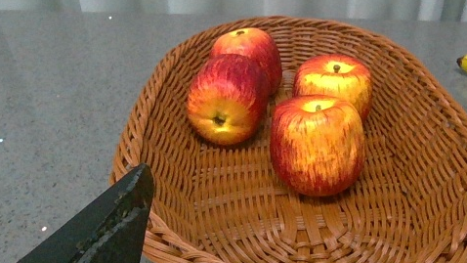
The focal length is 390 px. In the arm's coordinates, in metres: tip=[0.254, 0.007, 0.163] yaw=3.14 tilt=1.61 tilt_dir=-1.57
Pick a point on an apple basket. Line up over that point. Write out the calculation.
Apple basket: at (257, 247)
Spot straight below the gripper: below the picture
Error right in the picture: about -0.016 m
Error up in the picture: about 0.090 m
Picture right, in the arm's axes = (cos(yaw), sin(yaw)) = (cos(3.14), sin(3.14)) = (-1.000, 0.002)
Picture up, in the arm's axes = (-sin(yaw), cos(yaw)) = (-0.002, -1.000)
Move = error right * picture right + error up * picture up = -0.016 * (-1.000, 0.002) + 0.090 * (-0.002, -1.000) = (0.016, -0.090) m
Goal = tip + move = (0.254, 0.007) + (0.016, -0.090) = (0.270, -0.083) m
Distance to move = sqrt(0.016^2 + (-0.090)^2) = 0.091 m
Lined up before moving (within 0.02 m)? 0.091 >= 0.02, so no
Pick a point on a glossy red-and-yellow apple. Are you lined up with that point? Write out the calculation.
Glossy red-and-yellow apple: at (254, 43)
Spot straight below the gripper: below the picture
Error right in the picture: about -0.025 m
Error up in the picture: about 0.261 m
Picture right, in the arm's axes = (cos(yaw), sin(yaw)) = (cos(3.14), sin(3.14)) = (-1.000, 0.002)
Picture up, in the arm's axes = (-sin(yaw), cos(yaw)) = (-0.002, -1.000)
Move = error right * picture right + error up * picture up = -0.025 * (-1.000, 0.002) + 0.261 * (-0.002, -1.000) = (0.024, -0.261) m
Goal = tip + move = (0.254, 0.007) + (0.024, -0.261) = (0.278, -0.254) m
Distance to move = sqrt(0.024^2 + (-0.261)^2) = 0.262 m
Lined up (within 0.02 m)? 0.262 >= 0.02, so no
